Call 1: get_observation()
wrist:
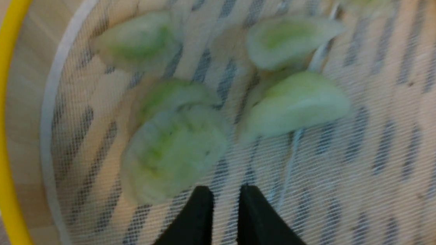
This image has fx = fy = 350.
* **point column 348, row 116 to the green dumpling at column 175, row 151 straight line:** 9 centimeters.
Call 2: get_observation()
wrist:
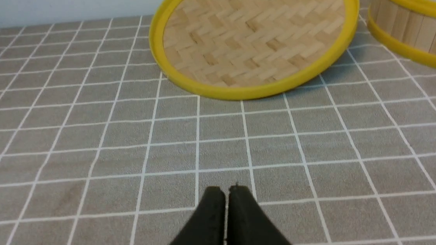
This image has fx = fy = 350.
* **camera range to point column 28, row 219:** 28 centimeters.
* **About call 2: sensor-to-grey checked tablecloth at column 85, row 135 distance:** 36 centimeters.
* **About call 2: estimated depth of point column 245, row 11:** 46 centimeters.
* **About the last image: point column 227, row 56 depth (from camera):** 42 centimeters.
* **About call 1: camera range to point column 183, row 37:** 18 centimeters.
